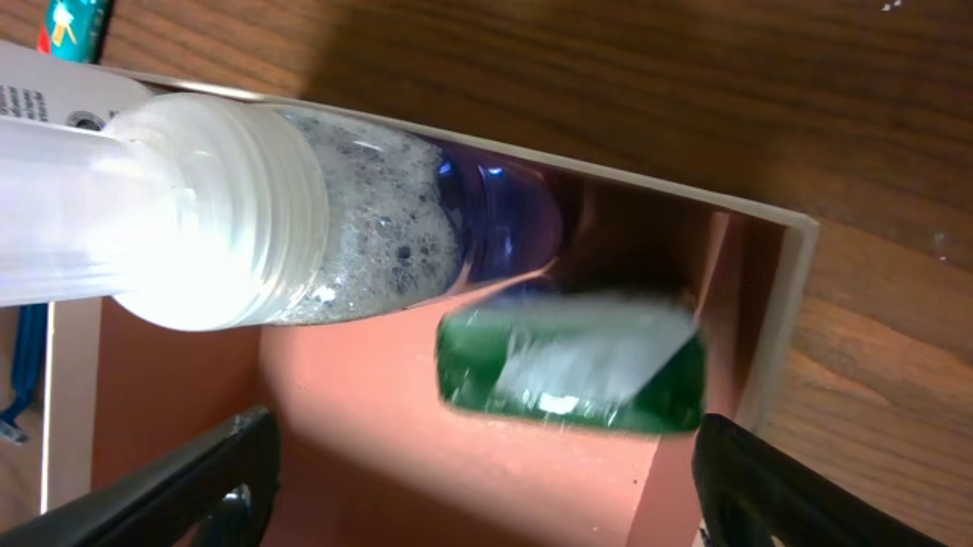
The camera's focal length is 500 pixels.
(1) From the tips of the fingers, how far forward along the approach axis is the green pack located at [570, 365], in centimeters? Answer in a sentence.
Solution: Moving straight along its axis, the tool tip reaches the level of the green pack located at [570, 365] after 1.1 cm.
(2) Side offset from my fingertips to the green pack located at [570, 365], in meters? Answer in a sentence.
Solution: The lateral move that lines the hand up with the green pack located at [570, 365] is 0.018 m to the right.
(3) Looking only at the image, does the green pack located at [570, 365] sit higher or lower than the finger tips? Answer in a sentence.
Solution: The green pack located at [570, 365] is higher in the image.
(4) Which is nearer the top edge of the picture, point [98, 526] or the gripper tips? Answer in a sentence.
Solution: The gripper tips are closer to the top edge than point [98, 526].
